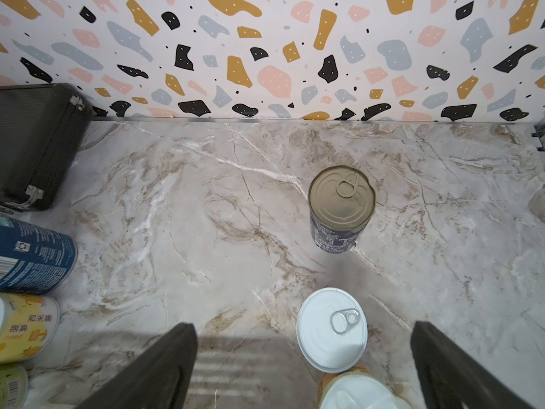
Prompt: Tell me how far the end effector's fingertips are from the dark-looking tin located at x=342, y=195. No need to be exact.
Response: approx 17 centimetres

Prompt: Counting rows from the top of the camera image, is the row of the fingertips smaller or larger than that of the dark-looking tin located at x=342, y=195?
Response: larger

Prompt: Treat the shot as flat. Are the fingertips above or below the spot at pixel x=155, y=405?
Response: above

